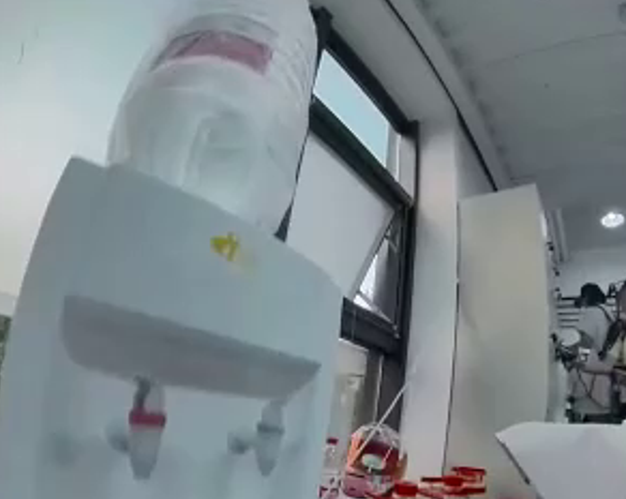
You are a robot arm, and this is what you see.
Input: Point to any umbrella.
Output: not found
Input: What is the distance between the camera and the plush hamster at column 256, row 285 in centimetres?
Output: not in frame
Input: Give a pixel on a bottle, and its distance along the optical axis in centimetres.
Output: column 219, row 71, 38.1 cm
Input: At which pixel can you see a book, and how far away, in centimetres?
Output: no book in view
